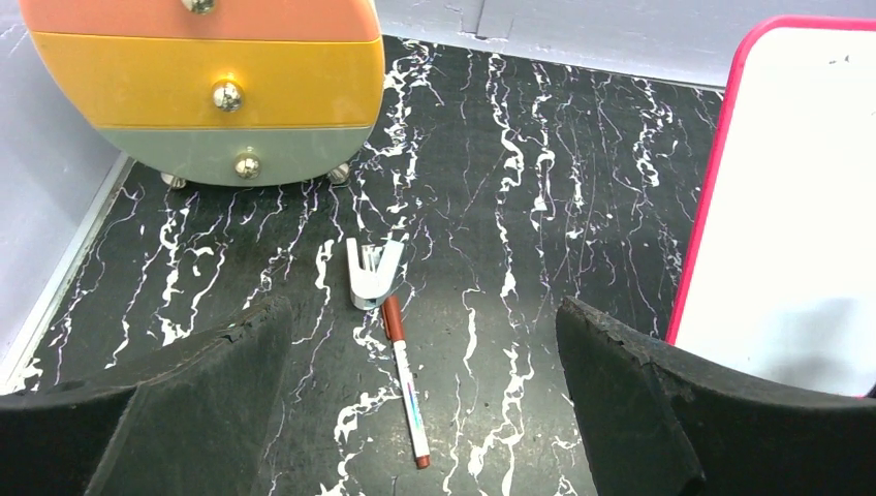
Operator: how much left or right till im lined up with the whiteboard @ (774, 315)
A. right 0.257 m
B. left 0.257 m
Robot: A.
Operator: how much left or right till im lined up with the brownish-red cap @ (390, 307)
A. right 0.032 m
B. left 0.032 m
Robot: B.
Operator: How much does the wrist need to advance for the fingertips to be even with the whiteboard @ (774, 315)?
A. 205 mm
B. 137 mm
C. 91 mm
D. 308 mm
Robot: C.
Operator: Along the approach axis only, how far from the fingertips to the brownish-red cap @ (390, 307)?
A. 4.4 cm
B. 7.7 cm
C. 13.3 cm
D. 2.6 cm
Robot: C.
